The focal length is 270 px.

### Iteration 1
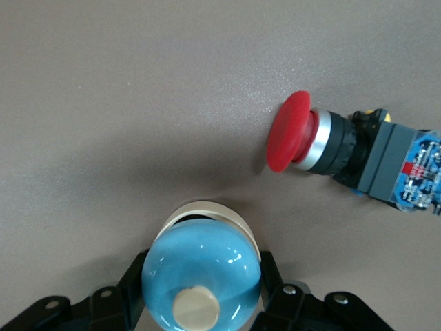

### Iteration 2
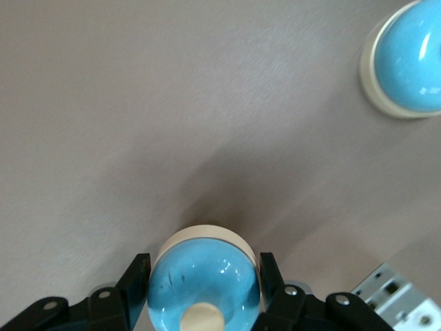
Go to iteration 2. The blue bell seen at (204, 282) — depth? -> 4.8in, roughly.
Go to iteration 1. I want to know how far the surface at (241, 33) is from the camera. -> Roughly 5.4in.
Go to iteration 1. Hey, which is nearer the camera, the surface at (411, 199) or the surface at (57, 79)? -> Going with the surface at (411, 199).
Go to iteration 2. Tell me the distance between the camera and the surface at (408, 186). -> The surface at (408, 186) sits about 6.8in away.
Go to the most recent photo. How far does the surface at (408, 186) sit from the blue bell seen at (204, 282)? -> My estimate is 5.7in.
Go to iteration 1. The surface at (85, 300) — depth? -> The depth is 4.5in.
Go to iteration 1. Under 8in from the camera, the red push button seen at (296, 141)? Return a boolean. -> True
